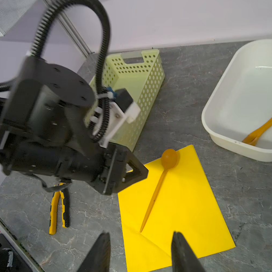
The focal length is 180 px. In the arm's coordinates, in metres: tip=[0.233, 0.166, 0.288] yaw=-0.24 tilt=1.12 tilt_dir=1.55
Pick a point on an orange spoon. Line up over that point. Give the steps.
Orange spoon: at (155, 193)
Spot straight below the gripper: (207, 262)
Gap right in the picture ≈ -0.082 m
Gap up in the picture ≈ 0.120 m
Picture right, in the arm's axes = (cos(yaw), sin(yaw)) = (cos(-0.24), sin(-0.24)) = (0.971, -0.238)
Picture up, in the arm's axes = (-sin(yaw), cos(yaw)) = (0.238, 0.971)
Move = gap right · picture right + gap up · picture up = -0.082 · (0.971, -0.238) + 0.120 · (0.238, 0.971) = (-0.051, 0.136) m
Target = tip + move = (0.233, 0.166) + (-0.051, 0.136) = (0.182, 0.302) m
Distance to move = √((-0.051)² + 0.136²) = 0.145 m
Lined up already (within 0.02 m)? 0.145 ≥ 0.02, so no
